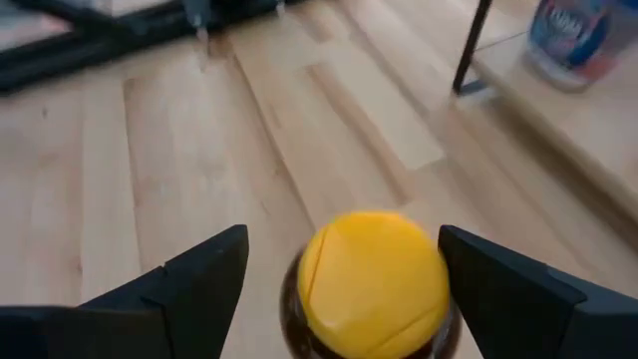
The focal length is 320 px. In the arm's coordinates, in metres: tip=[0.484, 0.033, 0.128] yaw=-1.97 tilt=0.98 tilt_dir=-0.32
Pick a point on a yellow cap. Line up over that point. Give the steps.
Yellow cap: pixel (374, 281)
Spot straight below the gripper: (347, 236)
Offset right in the picture: about 0.007 m
Offset up in the picture: about -0.017 m
Picture right, in the arm's axes = (cos(yaw), sin(yaw)) = (cos(-1.97), sin(-1.97)) = (-0.389, -0.921)
Picture up, in the arm's axes = (-sin(yaw), cos(yaw)) = (0.921, -0.389)
Move = offset right * picture right + offset up * picture up = 0.007 * (-0.389, -0.921) + (-0.017) * (0.921, -0.389) = (-0.018, 0.000) m
New position = tip + move = (0.484, 0.033) + (-0.018, 0.000) = (0.466, 0.033) m
Distance to move = sqrt((-0.018)^2 + 0.000^2) = 0.018 m
Already lined up (within 0.02 m)? 0.018 < 0.02, so yes
